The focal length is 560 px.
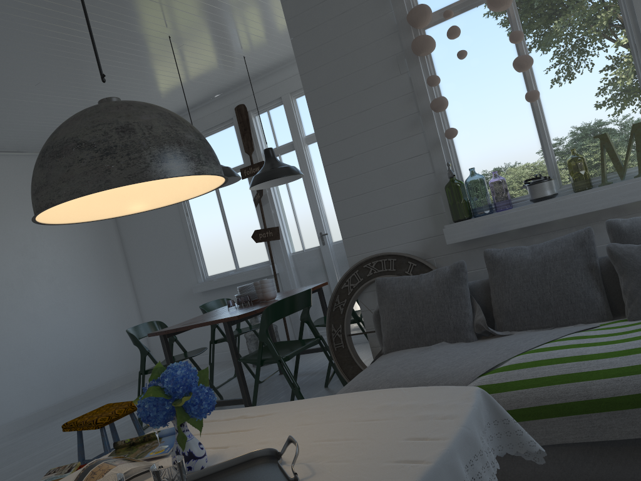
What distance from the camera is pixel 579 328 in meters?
2.90

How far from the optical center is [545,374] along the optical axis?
97.4 inches

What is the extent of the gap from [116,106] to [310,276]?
19.3 ft

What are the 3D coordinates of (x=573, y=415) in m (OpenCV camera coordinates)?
(1.05, 0.69, 2.31)

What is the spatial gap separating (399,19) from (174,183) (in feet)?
8.46

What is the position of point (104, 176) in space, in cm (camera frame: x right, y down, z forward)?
(-57, -20, 147)

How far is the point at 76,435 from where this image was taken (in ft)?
19.5

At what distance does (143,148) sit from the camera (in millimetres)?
1512

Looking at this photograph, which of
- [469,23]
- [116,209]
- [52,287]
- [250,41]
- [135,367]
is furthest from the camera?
[135,367]

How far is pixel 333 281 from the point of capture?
7.18 metres

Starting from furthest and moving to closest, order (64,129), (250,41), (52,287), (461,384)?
(52,287), (250,41), (461,384), (64,129)

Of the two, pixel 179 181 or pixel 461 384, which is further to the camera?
pixel 461 384

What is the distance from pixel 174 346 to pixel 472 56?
21.9ft

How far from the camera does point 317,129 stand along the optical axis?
4.37 meters

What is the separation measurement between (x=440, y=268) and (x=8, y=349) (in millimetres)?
6169

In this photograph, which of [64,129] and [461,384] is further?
[461,384]

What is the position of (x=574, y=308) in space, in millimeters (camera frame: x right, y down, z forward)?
(1393, 317, 3038)

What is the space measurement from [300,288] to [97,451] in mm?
2457

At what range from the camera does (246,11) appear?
17.6 feet

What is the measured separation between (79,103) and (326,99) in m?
3.77

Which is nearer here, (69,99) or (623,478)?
(623,478)

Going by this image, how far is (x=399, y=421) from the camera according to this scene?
5.69ft

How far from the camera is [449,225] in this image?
379 centimetres
